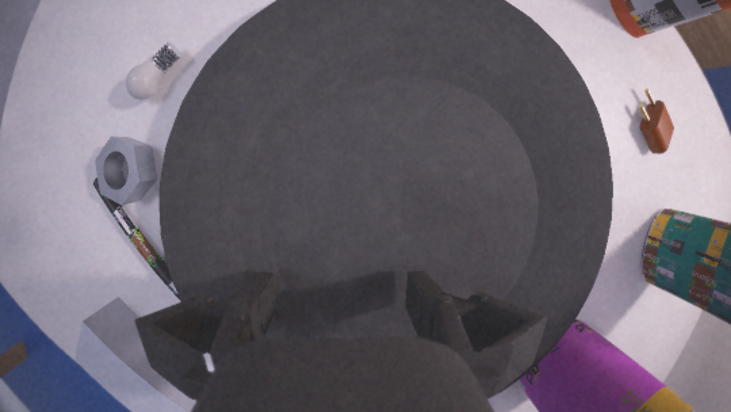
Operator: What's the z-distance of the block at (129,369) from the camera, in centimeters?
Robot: 10.6 cm
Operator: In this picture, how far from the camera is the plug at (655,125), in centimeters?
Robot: 12.9 cm
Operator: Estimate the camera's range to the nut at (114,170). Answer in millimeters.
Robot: 117 mm
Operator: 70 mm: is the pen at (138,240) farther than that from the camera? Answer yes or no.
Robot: yes
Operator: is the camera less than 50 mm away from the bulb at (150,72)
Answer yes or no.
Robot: no
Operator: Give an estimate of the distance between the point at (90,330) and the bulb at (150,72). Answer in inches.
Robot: 5.8 in
